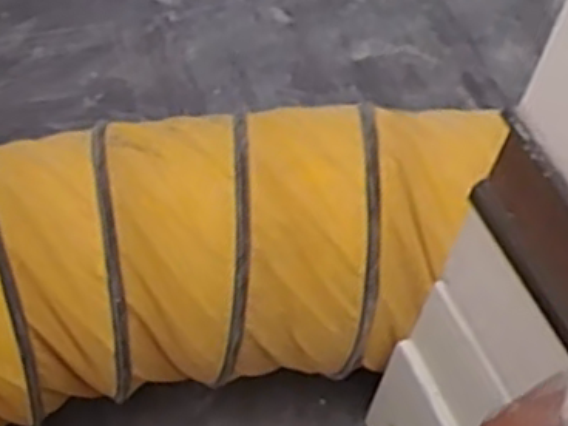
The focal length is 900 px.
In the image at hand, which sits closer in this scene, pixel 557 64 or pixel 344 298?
pixel 557 64

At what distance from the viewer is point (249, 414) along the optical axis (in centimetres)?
109.0

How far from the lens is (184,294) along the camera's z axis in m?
0.91

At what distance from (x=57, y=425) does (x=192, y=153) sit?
1.152 feet

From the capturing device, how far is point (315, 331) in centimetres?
95.7

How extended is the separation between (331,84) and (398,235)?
2.129 feet

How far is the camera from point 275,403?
110.3cm

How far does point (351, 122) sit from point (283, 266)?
0.18 m

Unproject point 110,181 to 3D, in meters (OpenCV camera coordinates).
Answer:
(-0.179, -0.033, 0.919)

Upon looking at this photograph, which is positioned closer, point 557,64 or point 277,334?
point 557,64

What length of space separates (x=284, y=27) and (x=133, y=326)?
0.85 m

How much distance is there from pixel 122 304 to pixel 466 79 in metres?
0.88

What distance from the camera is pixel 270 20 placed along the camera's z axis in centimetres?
161.8

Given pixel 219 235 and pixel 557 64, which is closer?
pixel 557 64

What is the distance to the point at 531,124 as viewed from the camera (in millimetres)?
694

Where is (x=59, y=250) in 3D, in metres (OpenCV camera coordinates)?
(-0.225, 0.037, 0.882)

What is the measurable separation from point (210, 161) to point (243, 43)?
24.74 inches

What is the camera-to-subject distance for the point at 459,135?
42.67 inches

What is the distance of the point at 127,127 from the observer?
1.00 meters

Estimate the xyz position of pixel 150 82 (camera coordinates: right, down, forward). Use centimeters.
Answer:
(-22.6, -21.7, 151.8)

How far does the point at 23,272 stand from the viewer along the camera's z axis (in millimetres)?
847
